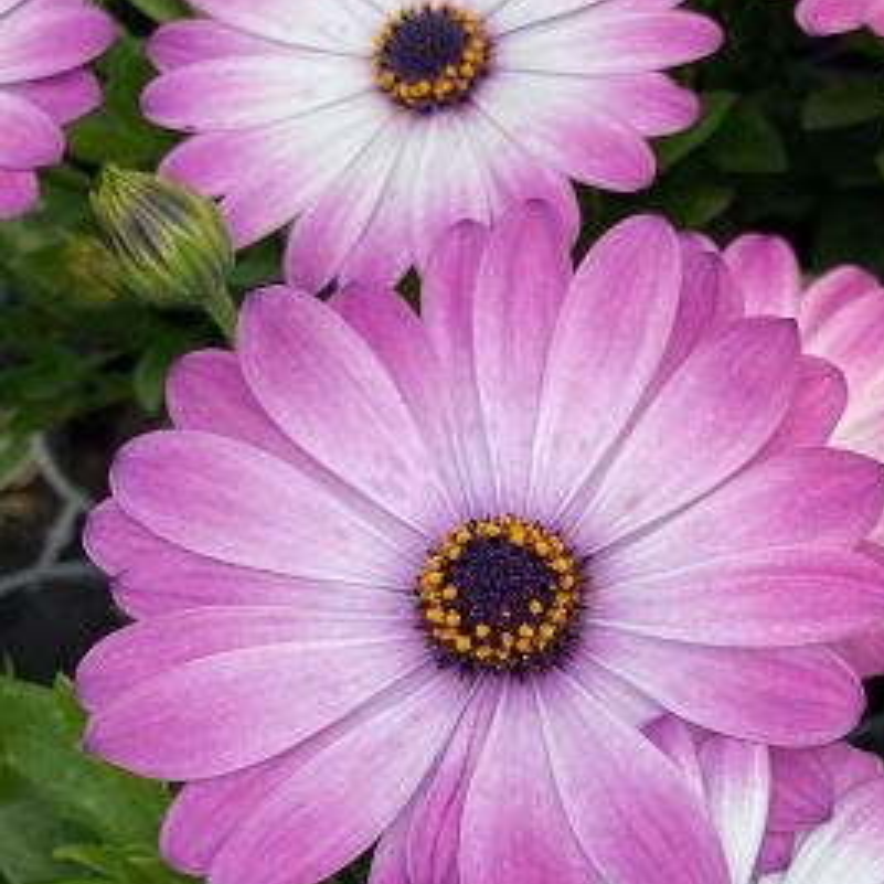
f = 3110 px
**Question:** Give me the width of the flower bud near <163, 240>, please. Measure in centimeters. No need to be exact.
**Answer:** 1

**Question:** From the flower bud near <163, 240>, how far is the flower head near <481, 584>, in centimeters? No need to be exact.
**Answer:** 4

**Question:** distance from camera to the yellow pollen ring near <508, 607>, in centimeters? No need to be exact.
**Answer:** 25

